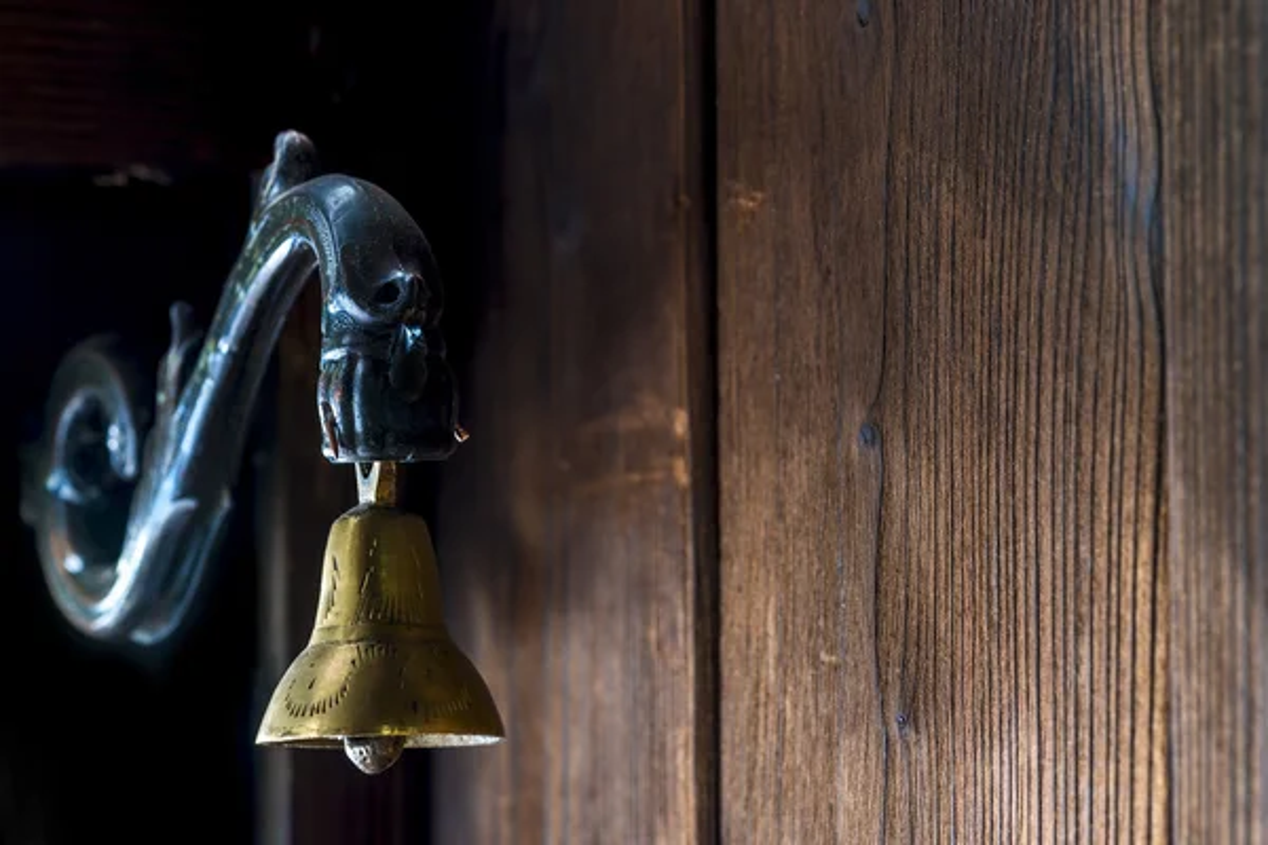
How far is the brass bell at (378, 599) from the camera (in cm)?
83.8
